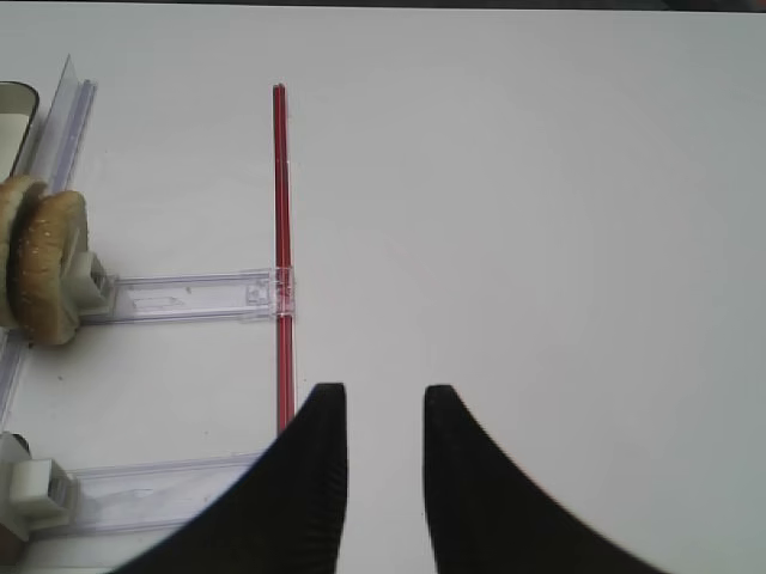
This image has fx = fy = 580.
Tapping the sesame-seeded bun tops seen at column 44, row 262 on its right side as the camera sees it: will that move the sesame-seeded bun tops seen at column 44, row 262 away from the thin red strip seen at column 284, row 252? yes
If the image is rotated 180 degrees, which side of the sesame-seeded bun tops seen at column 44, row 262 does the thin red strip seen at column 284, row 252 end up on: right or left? left
